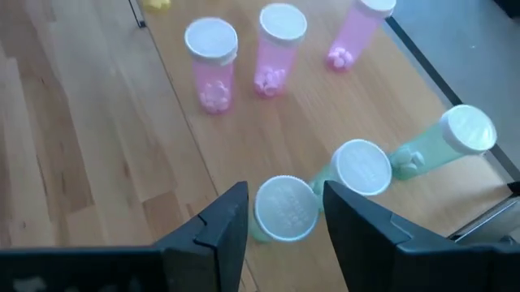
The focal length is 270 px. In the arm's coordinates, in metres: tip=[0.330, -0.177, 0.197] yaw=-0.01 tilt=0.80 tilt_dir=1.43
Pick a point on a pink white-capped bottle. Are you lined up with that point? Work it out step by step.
Pink white-capped bottle: at (351, 41)
Where the gripper would land, going straight down: (291, 191)
Offset right in the picture ≈ 0.055 m
Offset up in the picture ≈ 0.120 m
Picture right, in the arm's axes = (cos(yaw), sin(yaw)) = (cos(-0.01), sin(-0.01)) = (1.000, -0.010)
Picture up, in the arm's axes = (-sin(yaw), cos(yaw)) = (0.010, 1.000)
Move = offset right × picture right + offset up × picture up = 0.055 × (1.000, -0.010) + 0.120 × (0.010, 1.000) = (0.056, 0.119) m
Target = tip + move = (0.330, -0.177) + (0.056, 0.119) = (0.386, -0.058) m
Length of the move = √(0.056² + 0.119²) = 0.132 m
Lined up (within 0.02 m)? 0.132 ≥ 0.02, so no
